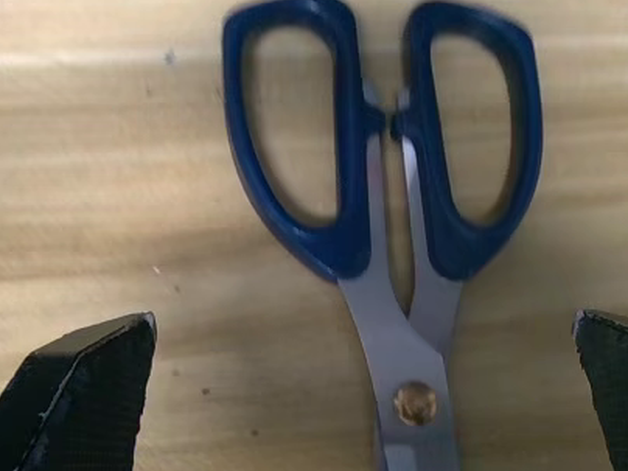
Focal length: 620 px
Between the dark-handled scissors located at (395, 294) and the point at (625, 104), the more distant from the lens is the point at (625, 104).
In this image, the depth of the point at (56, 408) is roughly 6.6 cm.
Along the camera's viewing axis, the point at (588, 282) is 16.2 cm out.
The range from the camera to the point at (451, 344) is 14.7 cm.
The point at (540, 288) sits 15.9 cm from the camera.
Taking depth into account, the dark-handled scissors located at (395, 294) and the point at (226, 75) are 7.1 cm apart.
